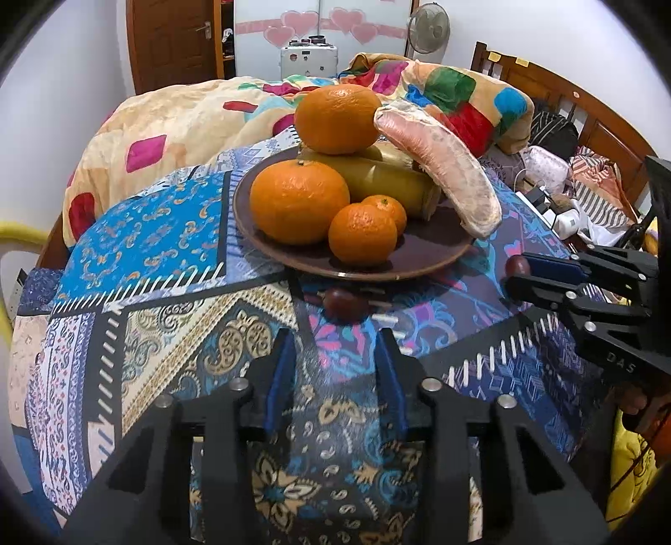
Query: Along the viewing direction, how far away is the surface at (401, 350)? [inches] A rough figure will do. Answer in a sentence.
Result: From where the picture was taken, the surface at (401, 350) is about 5 in away.
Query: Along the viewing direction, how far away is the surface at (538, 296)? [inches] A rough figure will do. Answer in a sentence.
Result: From where the picture was taken, the surface at (538, 296) is about 5 in away.
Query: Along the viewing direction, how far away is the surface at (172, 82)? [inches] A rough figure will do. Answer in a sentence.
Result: From where the picture was taken, the surface at (172, 82) is about 60 in away.
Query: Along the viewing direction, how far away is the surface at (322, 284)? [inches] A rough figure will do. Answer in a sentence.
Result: From where the picture was taken, the surface at (322, 284) is about 6 in away.
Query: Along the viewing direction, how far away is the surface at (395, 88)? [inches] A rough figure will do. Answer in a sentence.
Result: From where the picture was taken, the surface at (395, 88) is about 26 in away.
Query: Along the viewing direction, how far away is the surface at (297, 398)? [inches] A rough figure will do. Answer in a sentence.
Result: From where the picture was taken, the surface at (297, 398) is about 4 in away.
